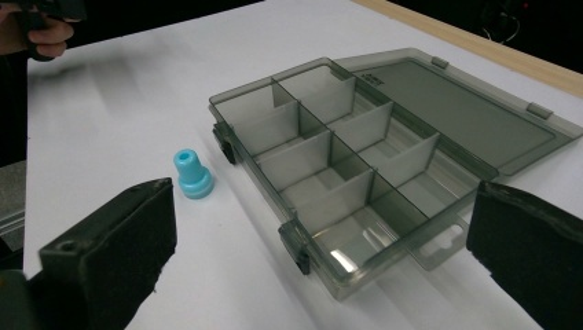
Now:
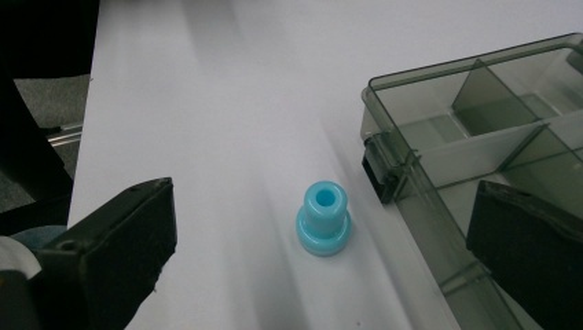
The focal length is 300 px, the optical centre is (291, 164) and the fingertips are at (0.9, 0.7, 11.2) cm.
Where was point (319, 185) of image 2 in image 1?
[182, 151]
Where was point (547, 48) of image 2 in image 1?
[312, 67]
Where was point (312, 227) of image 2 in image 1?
[183, 176]
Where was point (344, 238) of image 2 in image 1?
[208, 183]
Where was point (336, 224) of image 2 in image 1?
[197, 172]
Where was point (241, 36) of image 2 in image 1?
[138, 90]
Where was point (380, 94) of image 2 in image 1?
[217, 106]
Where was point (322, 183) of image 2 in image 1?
[184, 150]
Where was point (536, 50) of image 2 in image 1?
[306, 69]
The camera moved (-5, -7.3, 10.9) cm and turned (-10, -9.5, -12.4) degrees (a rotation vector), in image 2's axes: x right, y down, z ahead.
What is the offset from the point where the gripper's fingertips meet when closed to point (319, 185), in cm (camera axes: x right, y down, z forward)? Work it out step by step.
In image 1: (182, 151)
Lens distortion: small
Corrected for the turn = (182, 151) rotated by (10, 9.5, 12.4) degrees = (244, 82)
Parallax in y = 82 - 185 = -103 px
Pixels from centre = 82 - 164 = -82 px
Depth = (focal length × move down - pixels from centre × move ahead) / parallax = (300 × (-7.3) - (-82) × 10.9) / (-103) = (-2190 - (-893.8)) / (-103) = -1296.2 / (-103) = 12.6 cm
Right of the camera = (x - centre x) × depth / focal length = (319 - 291) × 12.6 / 300 = 1.2 cm
Down from the camera = (y - centre y) × depth / focal length = (185 - 164) × 12.6 / 300 = 0.9 cm
From the fingertips = (right, down, depth) - fingertips = (1.2, 0.9, 12.6) - (0.9, 0.7, 11.2) = (0.3, 0.2, 1.4) cm
Between the fingers? maybe
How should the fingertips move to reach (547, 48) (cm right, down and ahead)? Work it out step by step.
In image 1: (312, 67)
Lens distortion: small
Corrected for the turn = (312, 67) rotated by (10, 9.5, 12.4) degrees = (395, 14)
Parallax in x = 395 - 547 = -152 px
Pixels from centre = 395 - 291 = 104 px
Depth = (focal length × move right - pixels from centre × move ahead) / parallax = (300 × (-5) - 104 × 10.9) / (-152) = (-1500 - 1133.6) / (-152) = -2633.6 / (-152) = 17.3 cm
Right of the camera ≈ 15.0 cm
Down from the camera ≈ -6.8 cm
From the fingertips = (right, down, depth) - fingertips = (15.0, -6.8, 17.3) - (0.9, 0.7, 11.2) = (14.1, -7.5, 6.1) cm
Between the fingers? no
